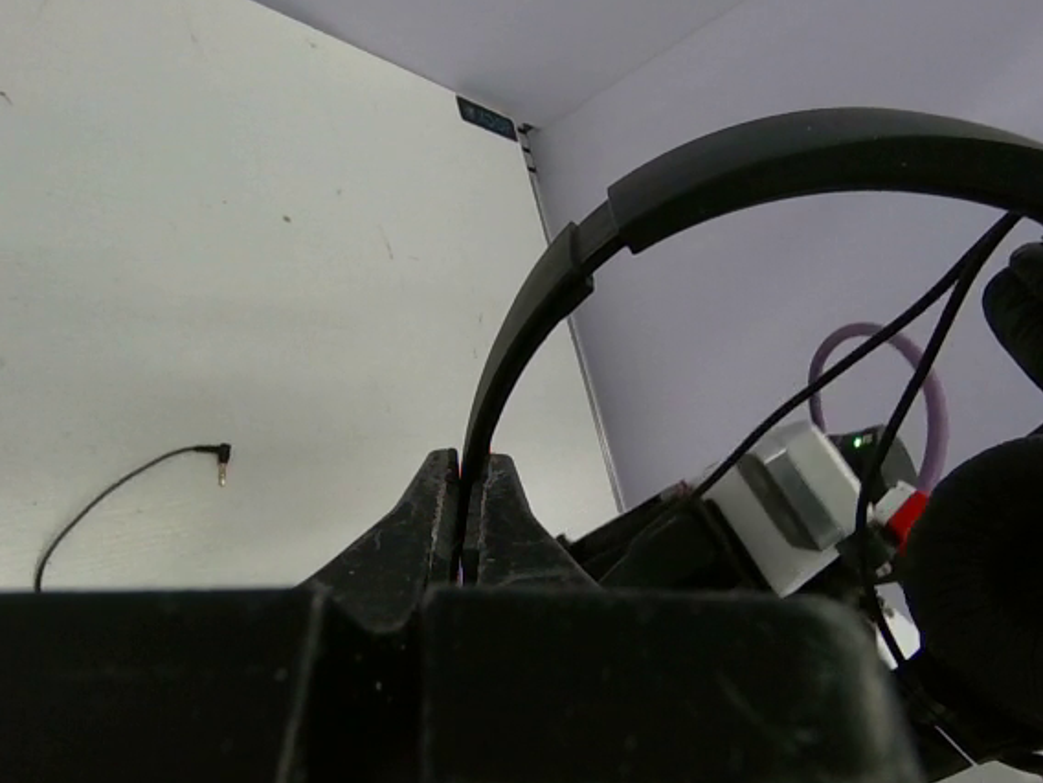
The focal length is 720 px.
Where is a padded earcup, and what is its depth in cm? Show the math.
Pixel: (1005, 541)
Edges: (1001, 445), (1001, 710)
Apparent size = 710 - 445 = 265 px
Real size ~ 6.0 cm
Distance from the camera = focal length * real size / apparent size = 720 * 6.0 / 265 = 16.3 cm
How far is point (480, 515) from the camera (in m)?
0.11
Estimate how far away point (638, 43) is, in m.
0.85
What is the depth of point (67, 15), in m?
0.51
